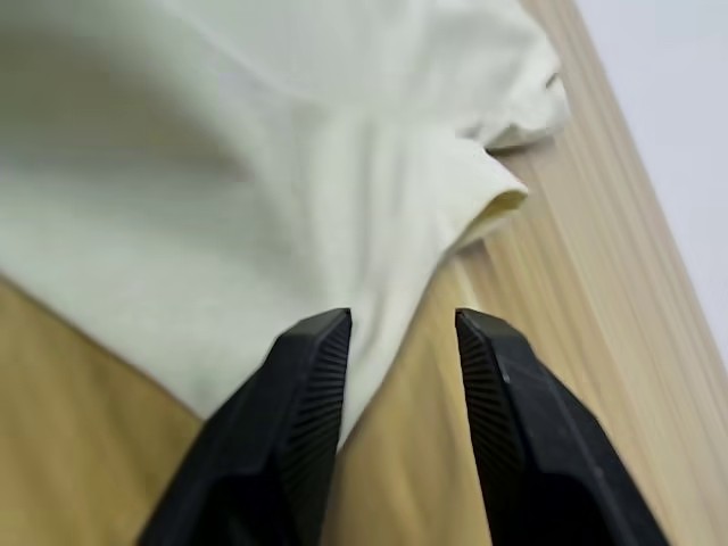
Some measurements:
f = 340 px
how far is it the spot at pixel (x=276, y=364) to the spot at pixel (x=586, y=411)
[mm] No need to be exact. Digits only. -> 56
The spot at pixel (x=516, y=242) is it farther from camera than the spot at pixel (x=183, y=468)? True or false? -> True
depth from camera for the spot at pixel (x=481, y=473)
[mm] No need to be exact. Digits only. -> 71
How much distance lies between the spot at pixel (x=291, y=365) and the spot at pixel (x=183, y=468), point to point? [mm] No need to be exact. Digits only. -> 23
So is the spot at pixel (x=291, y=365) further from the camera than 120 millimetres, would you say? True or false? -> False
How far away from the viewer does the spot at pixel (x=276, y=364) sit? [mm] No need to be exact. Digits only. -> 65
Report the depth value at the spot at pixel (x=586, y=411). [mm] No need to be exact. Digits only. -> 61
How far from the camera would you say the spot at pixel (x=316, y=356) is? [mm] No need to be exact. Digits only. -> 68
